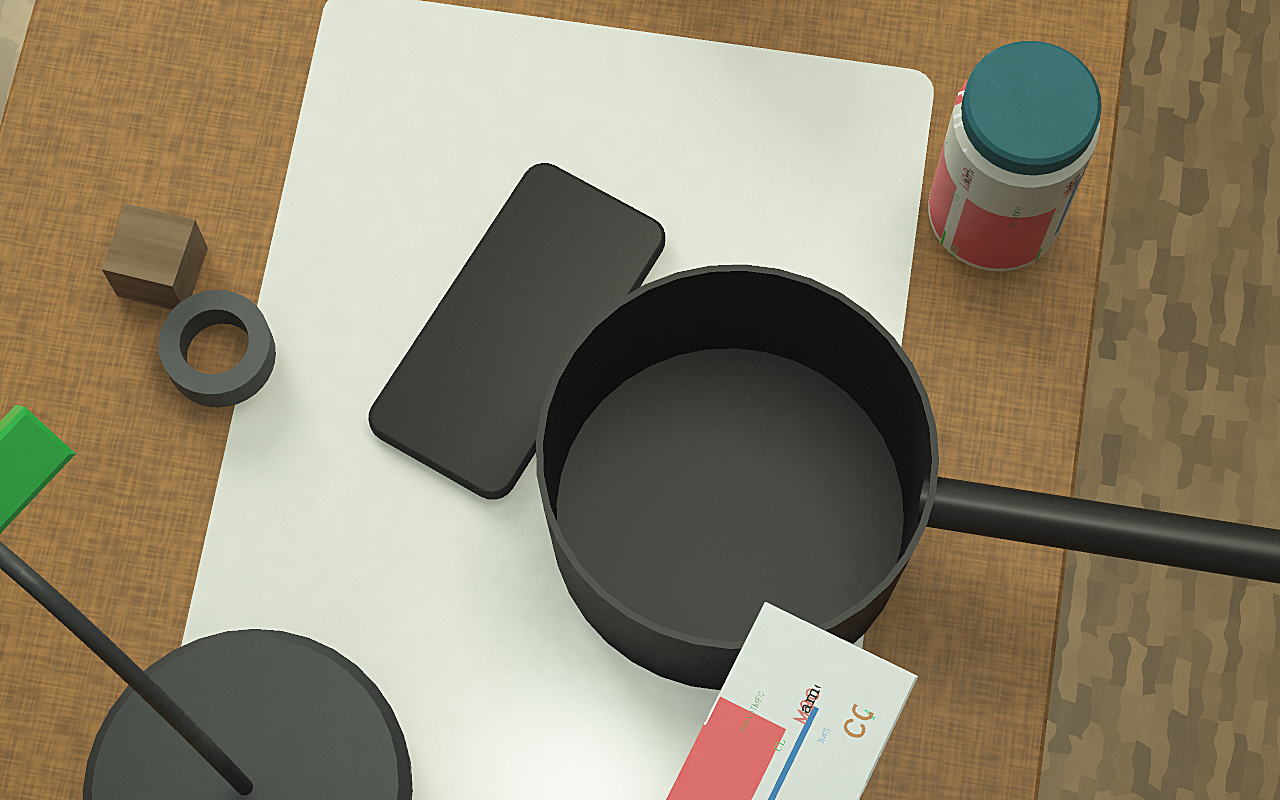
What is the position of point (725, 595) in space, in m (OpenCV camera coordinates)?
(0.039, 0.088, 1.077)

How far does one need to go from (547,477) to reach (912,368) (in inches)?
6.43

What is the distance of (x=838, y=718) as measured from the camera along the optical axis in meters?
0.839

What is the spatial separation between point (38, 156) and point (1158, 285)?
43.66 inches

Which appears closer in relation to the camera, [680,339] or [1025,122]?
[1025,122]

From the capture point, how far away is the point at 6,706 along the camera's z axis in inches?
42.01

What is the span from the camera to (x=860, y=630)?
3.440 feet

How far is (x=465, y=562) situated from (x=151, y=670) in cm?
14.8

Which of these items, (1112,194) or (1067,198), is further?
(1112,194)

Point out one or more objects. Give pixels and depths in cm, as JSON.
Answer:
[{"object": "cube", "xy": [154, 257], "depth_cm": 110.0}, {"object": "jar", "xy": [1014, 155], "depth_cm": 101.8}]

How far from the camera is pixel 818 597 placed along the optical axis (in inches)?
42.40

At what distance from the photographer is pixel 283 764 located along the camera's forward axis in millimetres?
1039

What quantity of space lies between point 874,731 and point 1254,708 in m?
1.121

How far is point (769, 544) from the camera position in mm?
1085

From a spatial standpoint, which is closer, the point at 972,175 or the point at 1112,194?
the point at 972,175

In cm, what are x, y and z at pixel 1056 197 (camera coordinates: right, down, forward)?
(18.4, -9.0, 105.4)

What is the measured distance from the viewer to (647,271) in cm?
112.6

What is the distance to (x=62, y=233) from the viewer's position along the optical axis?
114.1 cm
